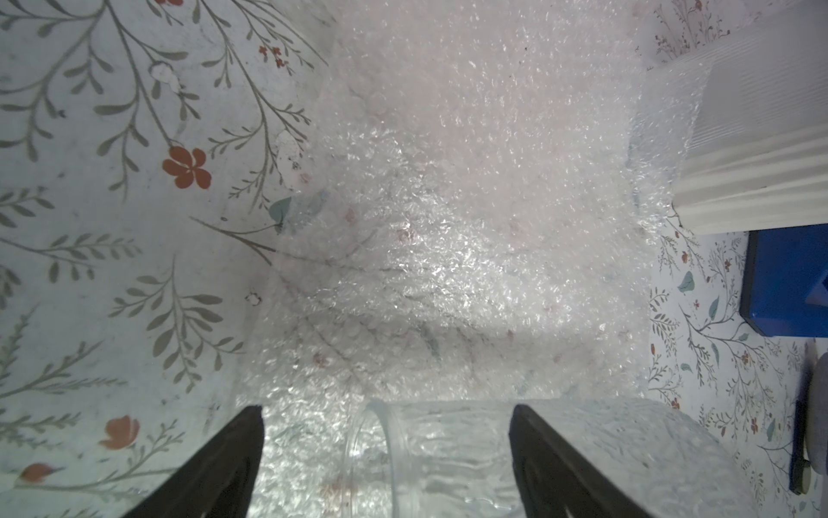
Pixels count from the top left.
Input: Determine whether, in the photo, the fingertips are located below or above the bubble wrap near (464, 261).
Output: below
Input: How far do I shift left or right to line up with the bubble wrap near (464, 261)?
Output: 4cm to the right
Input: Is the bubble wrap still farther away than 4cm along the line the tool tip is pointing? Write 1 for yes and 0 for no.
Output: 1
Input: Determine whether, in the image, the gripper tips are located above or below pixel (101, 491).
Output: above
